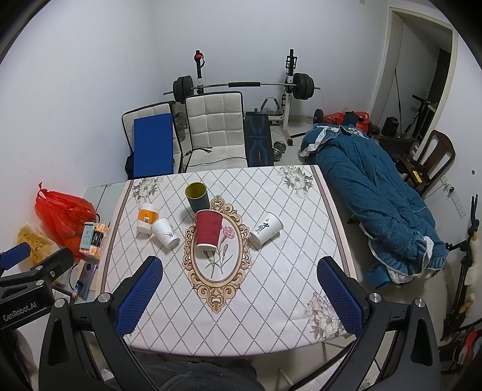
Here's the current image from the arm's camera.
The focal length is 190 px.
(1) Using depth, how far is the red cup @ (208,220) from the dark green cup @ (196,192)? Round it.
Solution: 12 cm
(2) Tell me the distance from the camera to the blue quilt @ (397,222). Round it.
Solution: 91 cm
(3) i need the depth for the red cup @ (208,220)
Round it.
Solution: 57 cm
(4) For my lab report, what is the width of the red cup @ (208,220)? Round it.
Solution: 8 cm
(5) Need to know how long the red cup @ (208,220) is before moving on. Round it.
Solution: 13 cm
